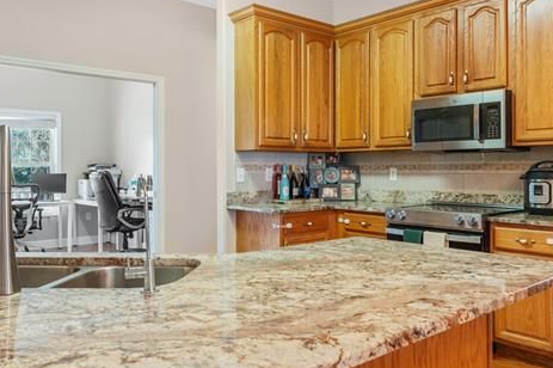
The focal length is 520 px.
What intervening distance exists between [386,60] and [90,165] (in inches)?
241

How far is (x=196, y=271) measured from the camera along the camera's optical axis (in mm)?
1413

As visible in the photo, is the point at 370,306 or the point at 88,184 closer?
the point at 370,306

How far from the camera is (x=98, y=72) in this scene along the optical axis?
14.2ft

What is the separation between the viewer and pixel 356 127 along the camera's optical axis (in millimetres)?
4327

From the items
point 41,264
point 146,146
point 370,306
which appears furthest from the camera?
point 146,146

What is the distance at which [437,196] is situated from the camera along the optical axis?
13.0ft

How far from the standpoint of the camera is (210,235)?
5.05 meters

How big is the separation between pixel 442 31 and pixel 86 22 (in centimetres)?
281

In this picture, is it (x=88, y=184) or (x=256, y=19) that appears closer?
(x=256, y=19)

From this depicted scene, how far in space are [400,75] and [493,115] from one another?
901 mm

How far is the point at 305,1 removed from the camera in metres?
4.56

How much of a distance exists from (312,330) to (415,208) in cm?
268

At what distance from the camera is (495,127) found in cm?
328

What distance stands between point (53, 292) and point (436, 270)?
36.8 inches

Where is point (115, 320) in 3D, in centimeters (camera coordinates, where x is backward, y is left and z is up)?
(-97, 29, -25)

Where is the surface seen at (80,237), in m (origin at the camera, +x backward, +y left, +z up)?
(-8.50, 3.06, -0.83)

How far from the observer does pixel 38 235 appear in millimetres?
8293

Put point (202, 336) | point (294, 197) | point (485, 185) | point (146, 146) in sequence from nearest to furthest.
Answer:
point (202, 336)
point (485, 185)
point (294, 197)
point (146, 146)

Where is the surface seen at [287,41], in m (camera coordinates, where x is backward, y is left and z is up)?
(-4.17, -0.10, 1.16)

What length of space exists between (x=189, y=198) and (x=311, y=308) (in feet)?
12.9

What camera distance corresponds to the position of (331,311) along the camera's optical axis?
3.32 ft

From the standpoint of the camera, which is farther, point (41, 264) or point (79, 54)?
point (79, 54)
